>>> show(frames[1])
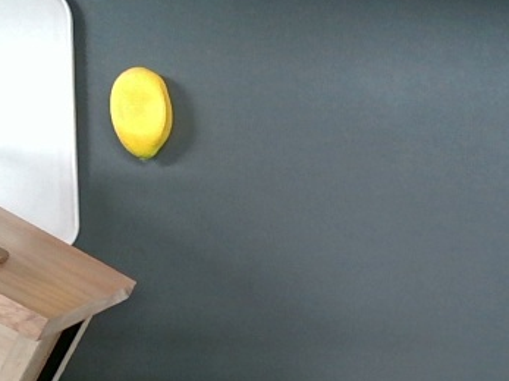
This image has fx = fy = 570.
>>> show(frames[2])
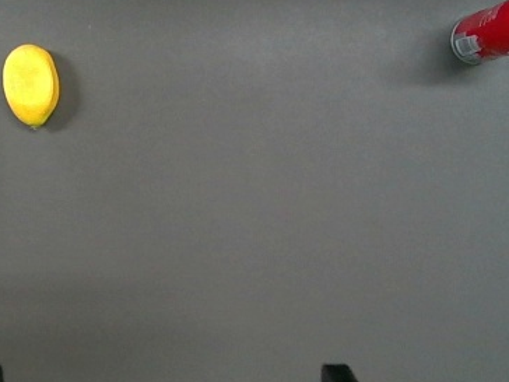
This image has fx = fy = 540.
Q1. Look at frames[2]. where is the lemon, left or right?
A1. left

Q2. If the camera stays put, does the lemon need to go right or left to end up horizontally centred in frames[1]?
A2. right

